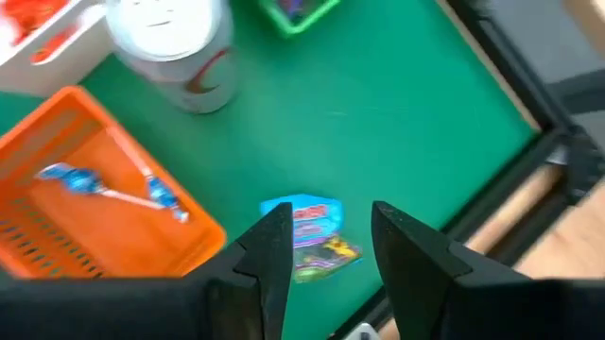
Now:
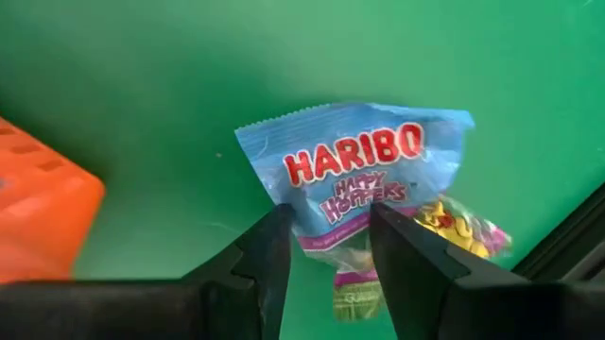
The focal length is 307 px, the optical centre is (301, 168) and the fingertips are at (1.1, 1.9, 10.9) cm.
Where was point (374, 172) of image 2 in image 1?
[311, 221]
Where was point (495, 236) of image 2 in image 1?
[358, 250]
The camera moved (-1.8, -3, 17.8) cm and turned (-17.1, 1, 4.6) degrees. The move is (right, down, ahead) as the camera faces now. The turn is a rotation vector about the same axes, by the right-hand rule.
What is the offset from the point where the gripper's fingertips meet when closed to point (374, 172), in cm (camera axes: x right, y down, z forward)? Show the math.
Match in image 1: (311, 221)
Lens distortion: small
With the camera's turn undone = (311, 221) rotated by (17.1, -1, -4.6) degrees = (306, 128)
Parallax in x = 306 - 374 = -68 px
Pixels from centre = 306 - 301 = 5 px
Depth = (focal length * move right - pixels from centre * move ahead) / parallax = (307 * (-1.8) - 5 * 17.8) / (-68) = (-552.6 - 89) / (-68) = -641.6 / (-68) = 9.4 cm
Right of the camera = (x - centre x) * depth / focal length = (374 - 301) * 9.4 / 307 = 2.2 cm
Down from the camera = (y - centre y) * depth / focal length = (172 - 168) * 9.4 / 307 = 0.1 cm
From the fingertips = (right, down, depth) - fingertips = (2.2, 0.1, 9.4) - (1.1, 1.9, 10.9) = (1.1, -1.8, -1.5) cm
Would the fingertips close on that exact spot? no
